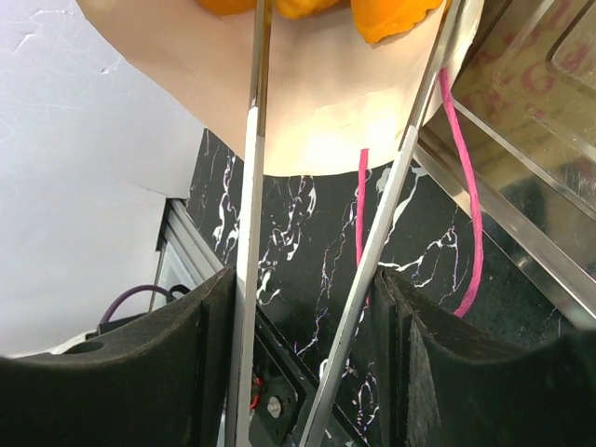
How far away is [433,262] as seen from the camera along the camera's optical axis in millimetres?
263

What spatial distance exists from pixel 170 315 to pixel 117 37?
0.522 feet

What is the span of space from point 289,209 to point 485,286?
0.214 m

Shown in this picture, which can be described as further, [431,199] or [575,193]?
[431,199]

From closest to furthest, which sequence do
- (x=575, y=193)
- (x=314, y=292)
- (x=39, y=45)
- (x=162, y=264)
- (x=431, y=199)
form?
(x=575, y=193) → (x=431, y=199) → (x=314, y=292) → (x=39, y=45) → (x=162, y=264)

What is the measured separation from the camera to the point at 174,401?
86 millimetres

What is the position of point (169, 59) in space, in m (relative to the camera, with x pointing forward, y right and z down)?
(0.211, -0.065, -0.084)

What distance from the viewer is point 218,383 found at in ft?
0.398

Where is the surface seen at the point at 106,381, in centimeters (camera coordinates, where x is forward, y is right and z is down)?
(5.9, -2.7, 2.3)

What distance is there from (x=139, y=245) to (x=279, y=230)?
35.0 centimetres

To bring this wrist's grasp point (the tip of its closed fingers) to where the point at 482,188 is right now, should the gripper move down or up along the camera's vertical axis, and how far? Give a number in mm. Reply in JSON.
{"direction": "up", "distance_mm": 40}

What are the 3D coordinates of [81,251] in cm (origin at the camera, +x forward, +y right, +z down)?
(62.7, -32.3, 4.3)

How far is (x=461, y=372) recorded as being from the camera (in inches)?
2.34

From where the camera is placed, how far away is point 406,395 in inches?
3.75

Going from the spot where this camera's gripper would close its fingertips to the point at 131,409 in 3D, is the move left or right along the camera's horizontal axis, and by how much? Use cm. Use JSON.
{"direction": "left", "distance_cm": 3.0}

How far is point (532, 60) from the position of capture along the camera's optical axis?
21.6 cm

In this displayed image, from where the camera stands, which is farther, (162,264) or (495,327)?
(162,264)

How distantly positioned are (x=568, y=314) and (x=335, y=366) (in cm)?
13.5

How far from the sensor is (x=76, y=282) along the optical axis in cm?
64.5

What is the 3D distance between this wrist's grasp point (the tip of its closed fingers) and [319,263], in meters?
0.210

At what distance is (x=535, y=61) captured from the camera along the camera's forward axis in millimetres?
214

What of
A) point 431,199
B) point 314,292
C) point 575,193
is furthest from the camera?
point 314,292

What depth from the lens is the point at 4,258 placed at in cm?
57.6

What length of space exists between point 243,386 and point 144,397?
0.063 m

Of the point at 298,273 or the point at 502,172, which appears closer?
the point at 502,172

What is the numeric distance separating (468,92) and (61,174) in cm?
53.0

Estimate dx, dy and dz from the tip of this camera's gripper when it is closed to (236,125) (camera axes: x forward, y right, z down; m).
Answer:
(0.074, -0.037, -0.072)
